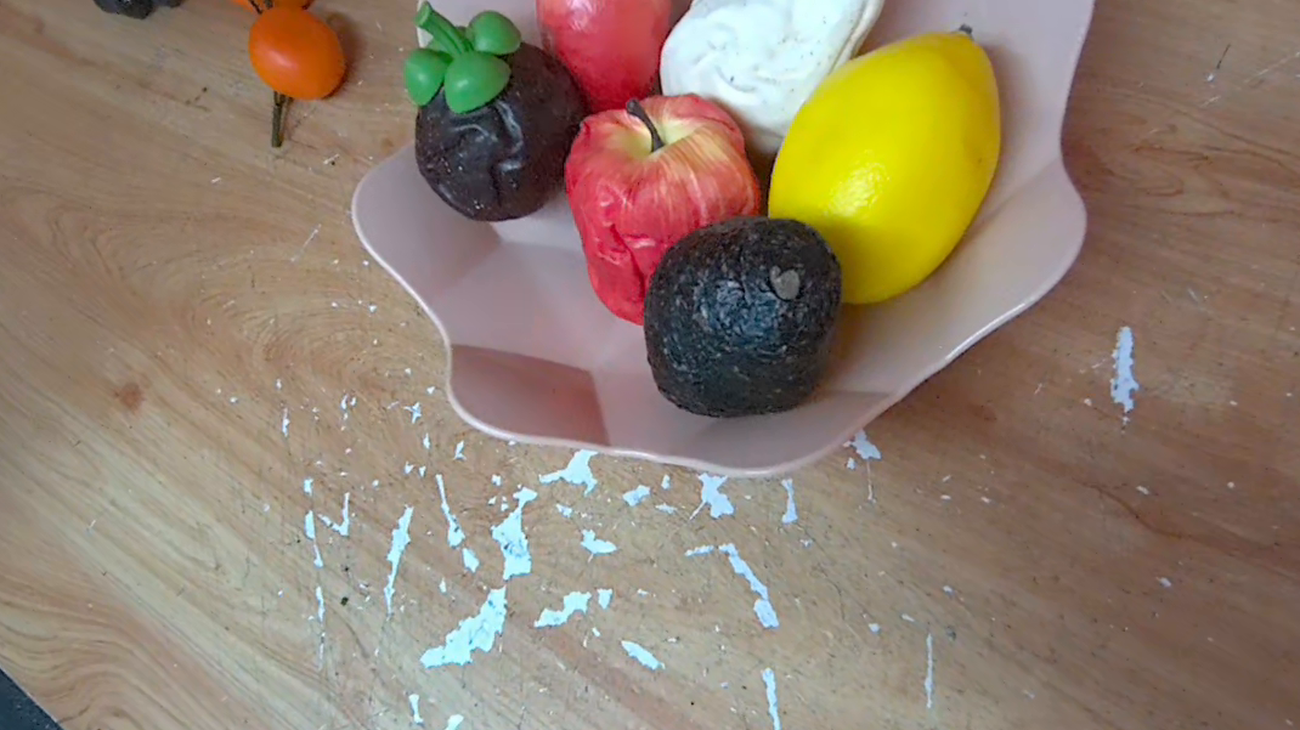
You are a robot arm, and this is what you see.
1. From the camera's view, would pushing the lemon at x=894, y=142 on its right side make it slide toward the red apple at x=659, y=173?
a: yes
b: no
a
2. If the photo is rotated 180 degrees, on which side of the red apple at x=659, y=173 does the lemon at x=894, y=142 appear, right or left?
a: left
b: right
a
